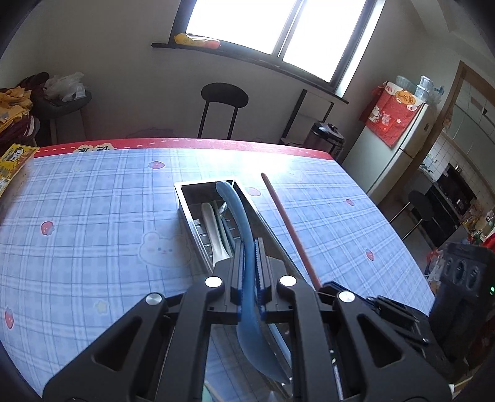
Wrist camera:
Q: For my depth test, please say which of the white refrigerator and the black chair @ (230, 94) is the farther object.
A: The white refrigerator.
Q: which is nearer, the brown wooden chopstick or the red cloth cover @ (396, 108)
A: The brown wooden chopstick.
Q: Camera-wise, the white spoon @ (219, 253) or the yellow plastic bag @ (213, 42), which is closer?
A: The white spoon.
